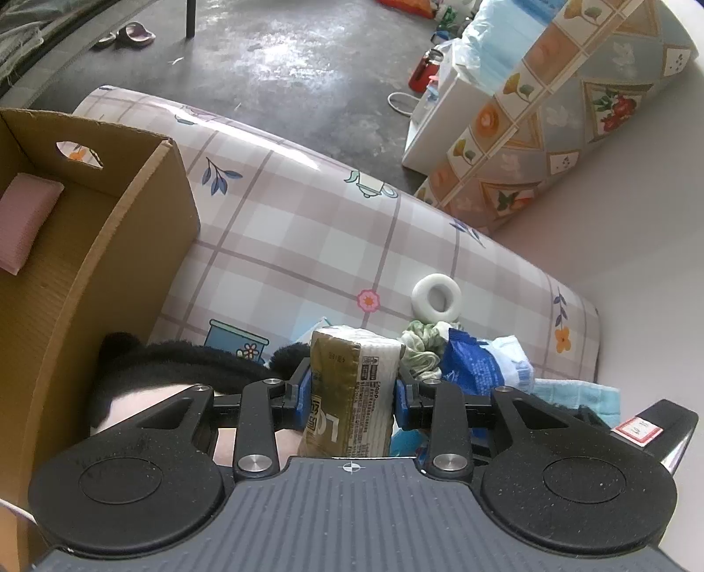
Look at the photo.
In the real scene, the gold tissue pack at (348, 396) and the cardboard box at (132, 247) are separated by 15.8 centimeters, point to point.
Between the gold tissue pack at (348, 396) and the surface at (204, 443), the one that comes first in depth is the surface at (204, 443).
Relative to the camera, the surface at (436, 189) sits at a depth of 69.9 centimeters.
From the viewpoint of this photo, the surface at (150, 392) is 13.6 centimeters away.
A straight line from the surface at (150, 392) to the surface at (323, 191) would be 23.4 centimeters long.
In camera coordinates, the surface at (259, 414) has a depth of 7.8 centimeters.
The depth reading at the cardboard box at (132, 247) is 16.7 centimeters.
